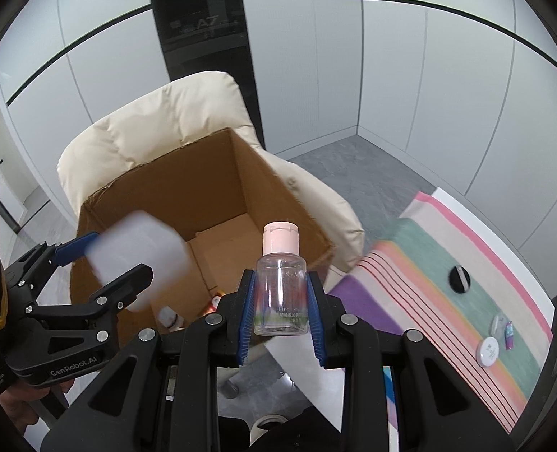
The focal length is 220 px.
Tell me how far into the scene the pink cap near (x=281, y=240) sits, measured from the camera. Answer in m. 0.118 metres.
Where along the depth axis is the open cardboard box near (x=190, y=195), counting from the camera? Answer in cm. 39.0 centimetres.
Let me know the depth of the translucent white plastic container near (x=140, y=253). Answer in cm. 13.5 centimetres.
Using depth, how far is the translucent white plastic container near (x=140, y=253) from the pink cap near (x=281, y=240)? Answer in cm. 10.2 centimetres.
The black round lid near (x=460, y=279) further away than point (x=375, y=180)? No.
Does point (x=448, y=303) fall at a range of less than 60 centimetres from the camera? Yes.
